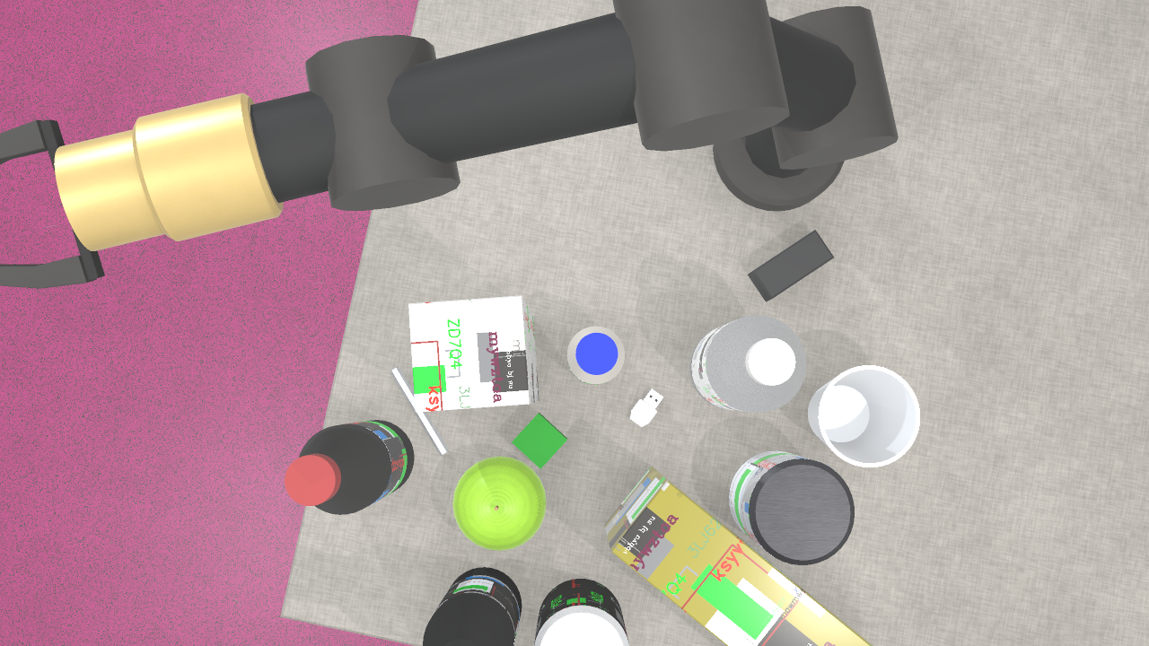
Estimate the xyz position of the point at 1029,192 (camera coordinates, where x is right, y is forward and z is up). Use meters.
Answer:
(0.365, 0.925, 0.105)

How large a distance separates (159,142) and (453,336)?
0.201 m

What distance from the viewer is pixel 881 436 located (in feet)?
2.857

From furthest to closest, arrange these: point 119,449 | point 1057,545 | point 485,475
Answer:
point 119,449, point 1057,545, point 485,475

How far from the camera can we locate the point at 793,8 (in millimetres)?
933

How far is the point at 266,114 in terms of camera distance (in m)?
0.652

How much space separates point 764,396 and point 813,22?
0.241 m

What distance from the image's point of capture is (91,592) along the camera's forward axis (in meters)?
1.551

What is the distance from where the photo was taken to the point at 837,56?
2.251 ft

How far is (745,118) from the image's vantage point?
577 mm

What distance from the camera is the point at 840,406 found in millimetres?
910

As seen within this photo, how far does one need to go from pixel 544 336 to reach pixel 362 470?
0.734 feet

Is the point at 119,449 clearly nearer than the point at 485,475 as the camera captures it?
No

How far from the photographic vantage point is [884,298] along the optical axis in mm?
919

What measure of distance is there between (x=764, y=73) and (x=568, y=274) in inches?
15.01

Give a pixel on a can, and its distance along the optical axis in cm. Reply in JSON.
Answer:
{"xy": [792, 507], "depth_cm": 80.0}

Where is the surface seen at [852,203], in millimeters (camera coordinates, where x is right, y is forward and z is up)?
(223, 924, 96)

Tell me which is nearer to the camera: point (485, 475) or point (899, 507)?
point (485, 475)
